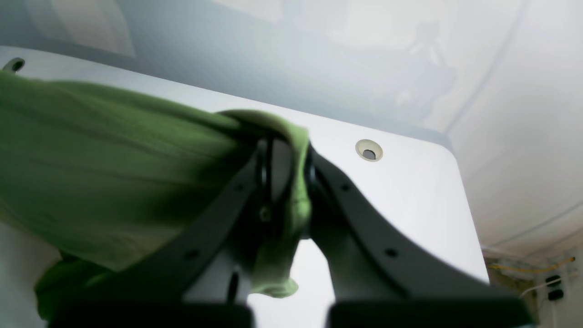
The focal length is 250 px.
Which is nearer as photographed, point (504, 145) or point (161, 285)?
point (161, 285)

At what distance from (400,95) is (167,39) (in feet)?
1.979

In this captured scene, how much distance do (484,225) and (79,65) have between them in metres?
1.500

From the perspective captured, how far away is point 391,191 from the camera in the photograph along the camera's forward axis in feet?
1.817

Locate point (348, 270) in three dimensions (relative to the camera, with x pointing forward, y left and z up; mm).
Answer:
(71, -16, -30)

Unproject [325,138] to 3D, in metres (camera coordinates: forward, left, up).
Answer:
(0.616, -0.082, 0.064)

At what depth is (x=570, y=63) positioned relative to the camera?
0.511m

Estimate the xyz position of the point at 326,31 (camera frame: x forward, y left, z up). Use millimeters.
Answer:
(547, -75, 291)

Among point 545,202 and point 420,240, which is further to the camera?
point 545,202

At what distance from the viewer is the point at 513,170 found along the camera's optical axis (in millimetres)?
770

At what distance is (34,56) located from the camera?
0.631 metres

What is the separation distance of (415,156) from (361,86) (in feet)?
0.723

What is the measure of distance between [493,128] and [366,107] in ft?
1.121

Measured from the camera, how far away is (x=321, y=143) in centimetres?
60.3

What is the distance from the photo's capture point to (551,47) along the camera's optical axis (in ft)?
1.629

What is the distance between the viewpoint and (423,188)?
57.1 centimetres

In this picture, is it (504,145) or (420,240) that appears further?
(504,145)

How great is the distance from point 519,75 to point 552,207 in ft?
2.125

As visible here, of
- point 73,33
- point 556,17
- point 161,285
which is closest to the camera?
point 161,285

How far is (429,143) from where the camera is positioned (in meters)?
0.663

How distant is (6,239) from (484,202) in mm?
1271

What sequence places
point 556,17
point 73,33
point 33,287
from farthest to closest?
point 73,33
point 556,17
point 33,287

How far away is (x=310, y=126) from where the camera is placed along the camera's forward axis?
24.86 inches
